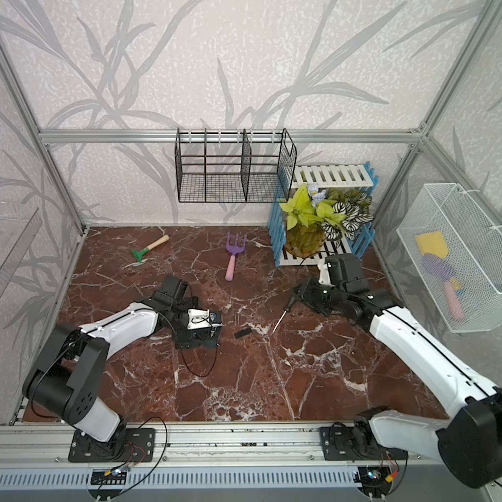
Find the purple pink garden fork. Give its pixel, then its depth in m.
(234, 249), 1.155 m
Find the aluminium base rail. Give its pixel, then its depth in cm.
(28, 445), 76.4 cm
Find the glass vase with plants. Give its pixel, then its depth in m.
(316, 217), 0.922 m
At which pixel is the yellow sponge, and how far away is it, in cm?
(435, 245), 86.0 cm
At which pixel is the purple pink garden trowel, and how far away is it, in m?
(433, 263), 0.894 m
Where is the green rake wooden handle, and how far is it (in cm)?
(138, 254), 113.3 cm
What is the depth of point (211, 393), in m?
0.830
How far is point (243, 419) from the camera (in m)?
0.791
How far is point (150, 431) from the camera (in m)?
0.767
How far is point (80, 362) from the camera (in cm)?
45.8
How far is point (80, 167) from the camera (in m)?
1.064
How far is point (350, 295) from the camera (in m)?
0.625
